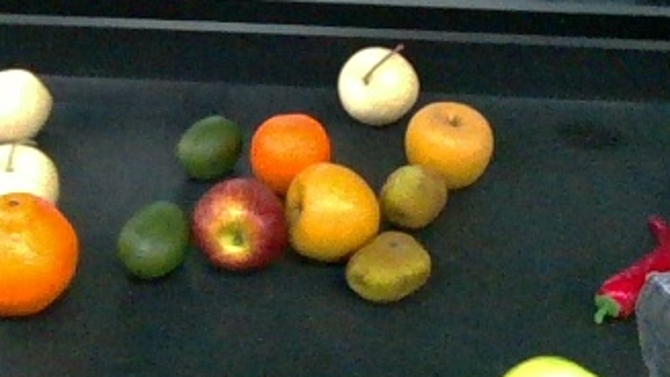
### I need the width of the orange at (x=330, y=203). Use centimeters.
That'd be about 8 centimeters.

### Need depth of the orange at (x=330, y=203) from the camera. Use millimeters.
Estimated at 709 millimeters.

